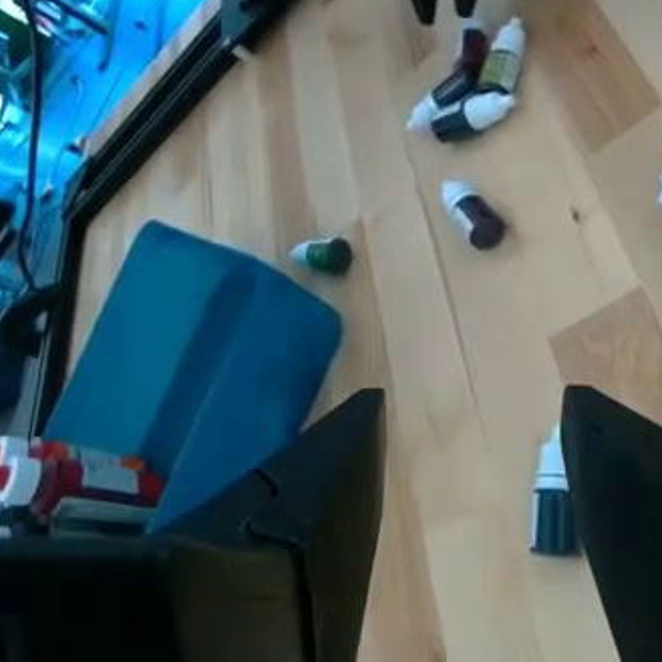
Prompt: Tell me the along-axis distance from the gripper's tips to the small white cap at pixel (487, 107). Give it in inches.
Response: About 10.2 in along the axis.

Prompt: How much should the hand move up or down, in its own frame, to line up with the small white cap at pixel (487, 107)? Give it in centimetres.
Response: Shift 3.7 cm up.

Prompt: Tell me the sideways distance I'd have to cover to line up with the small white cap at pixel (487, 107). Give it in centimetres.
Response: 2.5 cm to the right, roughly.

